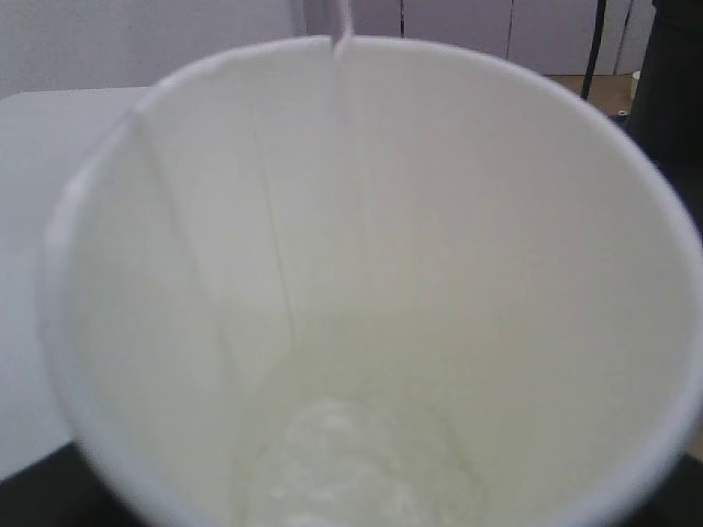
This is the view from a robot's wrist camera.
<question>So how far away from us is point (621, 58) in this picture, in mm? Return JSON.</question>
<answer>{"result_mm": 1819}</answer>
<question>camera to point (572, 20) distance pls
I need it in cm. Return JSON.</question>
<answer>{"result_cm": 163.0}</answer>
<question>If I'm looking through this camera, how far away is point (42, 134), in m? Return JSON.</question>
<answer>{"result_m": 0.519}</answer>
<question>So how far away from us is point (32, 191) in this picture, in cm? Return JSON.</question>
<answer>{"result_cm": 44.4}</answer>
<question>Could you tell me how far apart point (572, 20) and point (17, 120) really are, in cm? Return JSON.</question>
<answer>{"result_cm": 156.9}</answer>
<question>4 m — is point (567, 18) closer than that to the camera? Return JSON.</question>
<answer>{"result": true}</answer>
